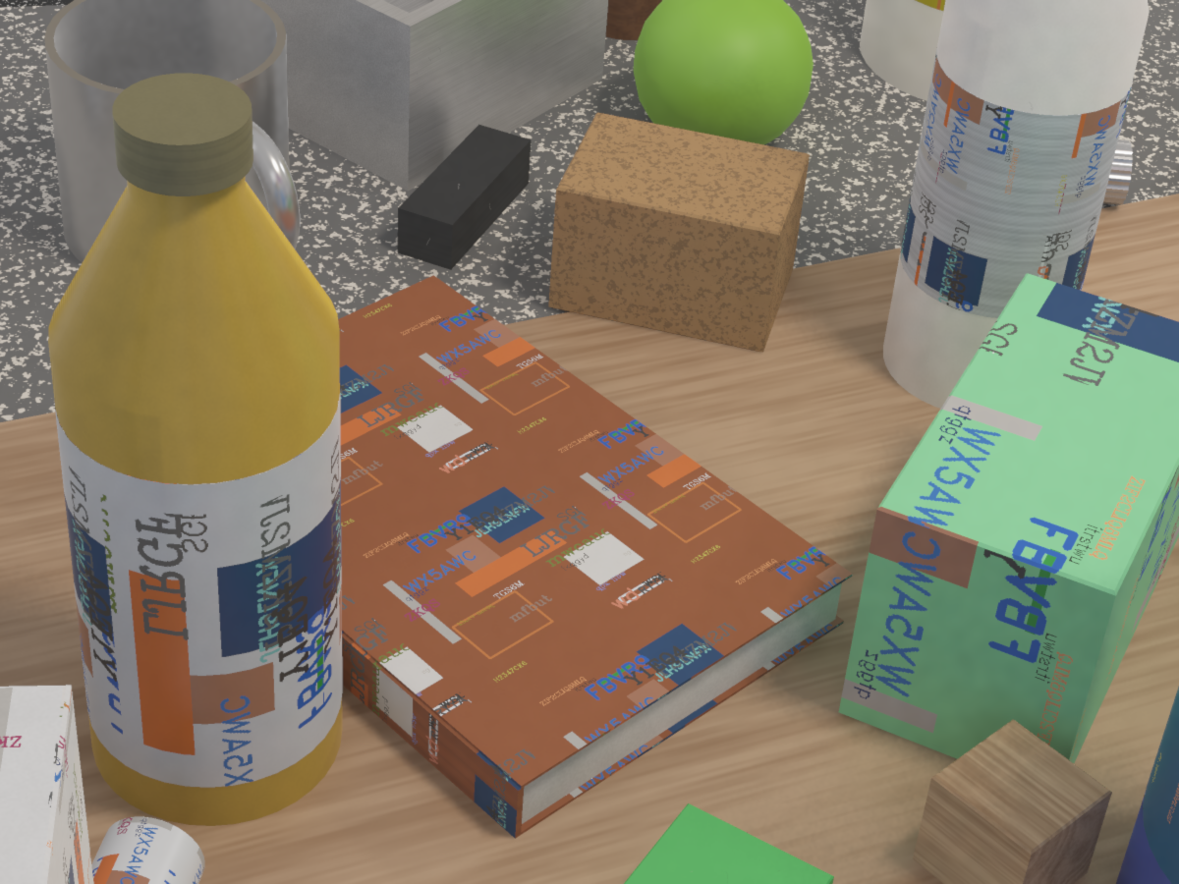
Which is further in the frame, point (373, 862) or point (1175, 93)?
point (1175, 93)

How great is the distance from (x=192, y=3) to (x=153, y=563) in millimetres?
316

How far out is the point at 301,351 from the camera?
0.523 meters

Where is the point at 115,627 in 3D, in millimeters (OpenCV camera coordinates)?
(-116, 45, 560)

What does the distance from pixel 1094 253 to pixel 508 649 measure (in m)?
0.315

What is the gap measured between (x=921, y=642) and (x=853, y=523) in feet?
0.321

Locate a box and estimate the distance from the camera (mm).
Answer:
[1024,529], 591 mm

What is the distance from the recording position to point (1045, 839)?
56.9cm

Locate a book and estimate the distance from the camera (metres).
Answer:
(540, 562), 0.655 metres

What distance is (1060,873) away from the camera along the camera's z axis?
589mm

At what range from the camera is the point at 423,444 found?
2.272 feet

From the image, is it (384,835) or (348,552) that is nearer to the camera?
(384,835)

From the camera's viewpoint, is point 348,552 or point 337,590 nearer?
point 337,590

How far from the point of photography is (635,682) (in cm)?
62.0

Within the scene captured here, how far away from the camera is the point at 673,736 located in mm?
633

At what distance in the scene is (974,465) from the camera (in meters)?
0.610

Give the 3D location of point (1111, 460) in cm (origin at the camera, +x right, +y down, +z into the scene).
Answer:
(14.0, 0.5, 61.6)

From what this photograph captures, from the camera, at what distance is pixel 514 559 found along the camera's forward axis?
0.655 meters

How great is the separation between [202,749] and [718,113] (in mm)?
353
